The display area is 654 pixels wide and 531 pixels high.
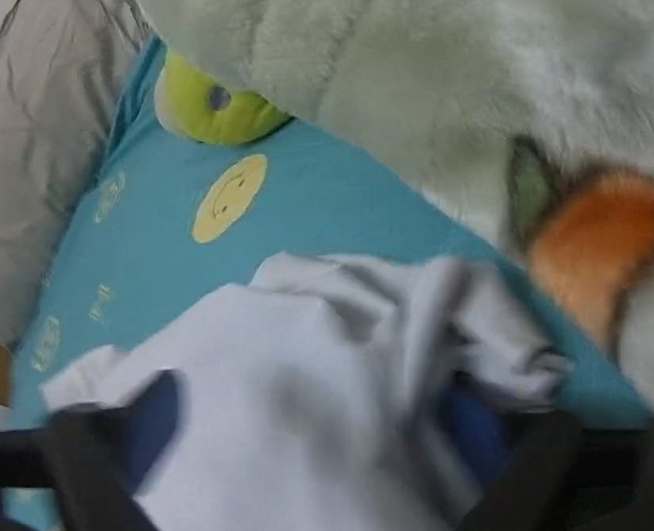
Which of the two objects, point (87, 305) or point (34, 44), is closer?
point (87, 305)

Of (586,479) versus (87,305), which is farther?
(87,305)

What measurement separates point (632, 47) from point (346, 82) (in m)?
0.085

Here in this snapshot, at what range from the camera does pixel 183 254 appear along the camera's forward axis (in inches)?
15.39

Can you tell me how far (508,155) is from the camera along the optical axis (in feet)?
0.470

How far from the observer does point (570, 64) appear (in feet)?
0.350

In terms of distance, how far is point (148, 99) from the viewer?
2.365ft

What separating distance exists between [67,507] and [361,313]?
0.111 meters

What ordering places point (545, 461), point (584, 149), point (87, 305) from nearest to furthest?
point (545, 461), point (584, 149), point (87, 305)

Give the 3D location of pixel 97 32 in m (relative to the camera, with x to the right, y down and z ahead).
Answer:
(-0.320, -0.324, 0.737)

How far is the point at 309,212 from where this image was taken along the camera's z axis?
28.0 centimetres

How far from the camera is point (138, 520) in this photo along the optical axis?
0.064m

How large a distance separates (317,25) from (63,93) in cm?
71.8

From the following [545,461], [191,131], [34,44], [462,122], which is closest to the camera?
[545,461]

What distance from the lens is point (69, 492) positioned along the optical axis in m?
0.067

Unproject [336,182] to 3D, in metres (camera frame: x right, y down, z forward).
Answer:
(0.004, -0.039, 0.274)

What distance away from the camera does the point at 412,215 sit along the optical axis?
0.707 ft

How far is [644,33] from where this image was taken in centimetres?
8.5

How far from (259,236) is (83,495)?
247mm

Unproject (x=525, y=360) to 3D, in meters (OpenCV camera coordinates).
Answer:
(0.045, 0.022, 0.128)

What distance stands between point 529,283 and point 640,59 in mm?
68

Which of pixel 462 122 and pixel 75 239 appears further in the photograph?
pixel 75 239
